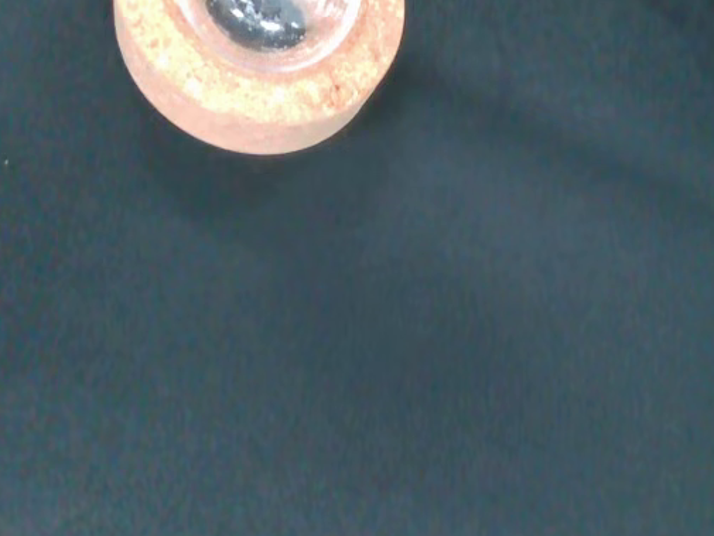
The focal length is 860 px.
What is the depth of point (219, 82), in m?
0.228
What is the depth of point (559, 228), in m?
0.288
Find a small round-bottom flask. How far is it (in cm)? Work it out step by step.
Pixel: (258, 31)
Endpoints: (119, 40), (399, 40)
Size in the image = 399 − 119 = 280 px
True size ≈ 7.6 cm
Depth = focal length × true size / size in the image = 860 × 7.6 / 280 = 23.3 cm
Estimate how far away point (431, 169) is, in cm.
27.6
